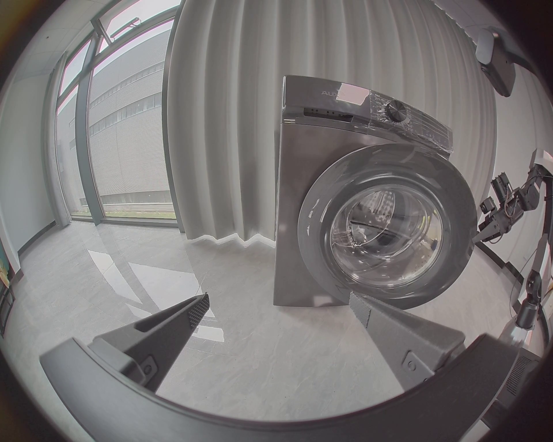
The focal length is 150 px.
**Estimate the camera's range to the point at (236, 97). Answer in centimeters. A rough figure will do. Number only.**
65

**what is distance between the point at (301, 283) and the point at (234, 197)
Answer in centimeters. A rough figure will do. Number only.**
67

**For this image, determine the depth of the point at (234, 197). Answer in centimeters. A rough figure will do. Number only.**
95

**Determine whether the point at (234, 266) is positioned at a distance of less than 210 centimeters from the camera. Answer yes or no.**
Yes.

**How much larger is the depth of the point at (211, 273) than that of the point at (303, 159) in centimeters? A rough figure will do. Number only.**
46

**Camera distance of the point at (156, 222) in centimeters? A rough figure will do. Number only.**
123

**So how far away from us is the point at (301, 283) in this picture in centimeters? A rough figure will do. Number only.**
55

